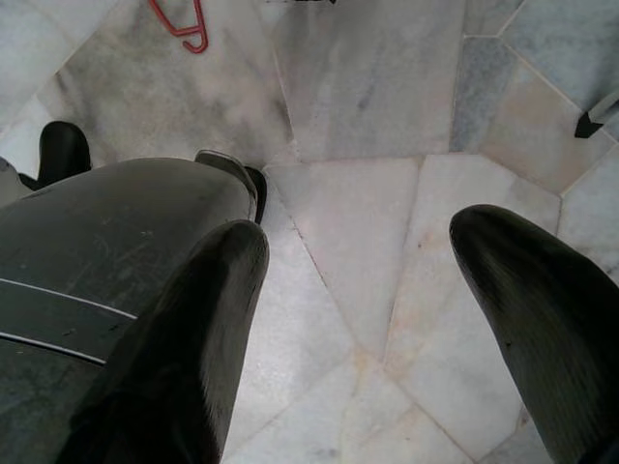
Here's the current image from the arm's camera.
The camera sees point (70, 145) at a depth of 0.569 m.
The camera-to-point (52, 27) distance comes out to 0.551 m.
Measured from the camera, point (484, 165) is 0.608 m away.
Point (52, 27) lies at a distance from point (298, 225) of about 0.448 m.
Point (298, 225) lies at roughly 0.615 m from the camera.
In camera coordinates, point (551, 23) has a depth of 0.572 m.
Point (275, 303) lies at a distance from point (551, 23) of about 0.591 m.
